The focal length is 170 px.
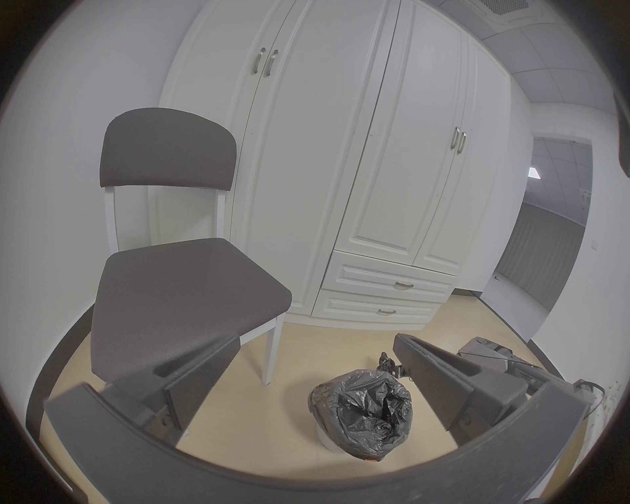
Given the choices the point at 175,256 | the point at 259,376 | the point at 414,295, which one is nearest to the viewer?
the point at 175,256

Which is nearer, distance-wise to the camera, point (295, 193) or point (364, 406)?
point (364, 406)

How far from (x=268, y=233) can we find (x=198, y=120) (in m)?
0.434

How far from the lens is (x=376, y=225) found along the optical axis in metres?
0.641

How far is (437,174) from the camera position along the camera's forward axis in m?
0.566

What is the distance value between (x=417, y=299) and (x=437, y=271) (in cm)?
18.3

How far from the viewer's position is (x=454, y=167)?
0.554 metres

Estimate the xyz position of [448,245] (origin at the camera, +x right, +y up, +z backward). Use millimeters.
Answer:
(665, 33, -713)

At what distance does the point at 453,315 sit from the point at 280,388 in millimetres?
1581

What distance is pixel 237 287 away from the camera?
1.092 ft

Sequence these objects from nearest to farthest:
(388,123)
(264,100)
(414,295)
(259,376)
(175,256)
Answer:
(175,256)
(264,100)
(388,123)
(259,376)
(414,295)

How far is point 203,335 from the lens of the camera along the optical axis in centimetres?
21.2

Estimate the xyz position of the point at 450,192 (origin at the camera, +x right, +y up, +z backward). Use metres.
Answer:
(0.600, 0.265, -0.600)

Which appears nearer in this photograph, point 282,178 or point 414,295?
point 282,178

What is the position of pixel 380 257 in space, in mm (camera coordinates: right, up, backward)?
(281, -21, -698)

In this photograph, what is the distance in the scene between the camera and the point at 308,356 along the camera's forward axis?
2.233 feet

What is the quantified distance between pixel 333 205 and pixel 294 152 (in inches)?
8.92

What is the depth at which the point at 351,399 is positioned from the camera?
37.3 cm

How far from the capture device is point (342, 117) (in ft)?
1.545

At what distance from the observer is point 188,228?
0.571 metres

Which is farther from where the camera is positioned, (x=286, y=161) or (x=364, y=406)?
(x=286, y=161)

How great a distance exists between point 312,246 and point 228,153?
435mm

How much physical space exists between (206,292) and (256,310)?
4.15 inches
